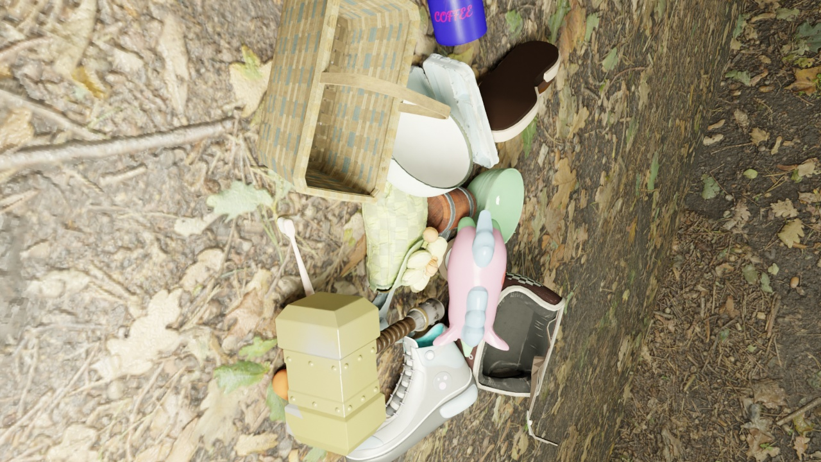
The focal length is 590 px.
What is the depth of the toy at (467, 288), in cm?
92.8
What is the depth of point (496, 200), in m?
1.052
